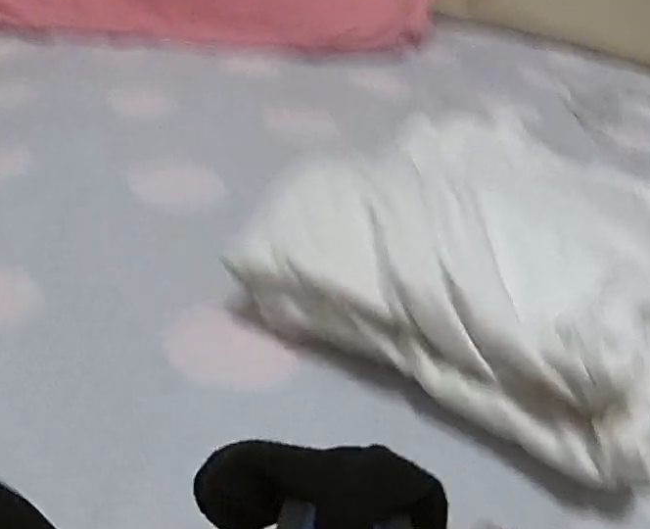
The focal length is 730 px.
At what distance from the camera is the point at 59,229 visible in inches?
17.67

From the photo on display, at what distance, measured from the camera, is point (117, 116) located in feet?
2.05

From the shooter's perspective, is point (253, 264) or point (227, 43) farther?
point (227, 43)

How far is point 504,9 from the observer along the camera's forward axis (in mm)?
1104

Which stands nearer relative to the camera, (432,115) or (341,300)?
(341,300)

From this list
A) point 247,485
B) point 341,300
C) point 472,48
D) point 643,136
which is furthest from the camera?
point 472,48

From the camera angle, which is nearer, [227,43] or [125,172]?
[125,172]

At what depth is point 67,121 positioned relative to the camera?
60.3cm

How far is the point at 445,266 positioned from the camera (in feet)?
1.10

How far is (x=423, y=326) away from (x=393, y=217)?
0.07 m

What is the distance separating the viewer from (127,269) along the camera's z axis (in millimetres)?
419

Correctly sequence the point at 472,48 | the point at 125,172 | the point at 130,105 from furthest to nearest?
the point at 472,48 → the point at 130,105 → the point at 125,172

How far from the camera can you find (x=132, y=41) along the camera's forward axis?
84.4 centimetres

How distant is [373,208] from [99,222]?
0.634 feet

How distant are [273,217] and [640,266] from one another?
0.641 feet

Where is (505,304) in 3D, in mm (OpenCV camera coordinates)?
(80, 17, 321)

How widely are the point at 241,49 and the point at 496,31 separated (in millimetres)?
480

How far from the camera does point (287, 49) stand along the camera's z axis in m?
0.87

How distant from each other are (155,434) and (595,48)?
1.05 meters

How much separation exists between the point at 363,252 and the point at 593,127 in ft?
1.73

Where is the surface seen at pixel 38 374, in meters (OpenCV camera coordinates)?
(-0.139, 0.051, 0.334)

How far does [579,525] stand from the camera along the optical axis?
0.29m

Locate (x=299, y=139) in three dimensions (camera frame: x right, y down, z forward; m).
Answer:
(-0.022, -0.106, 0.618)
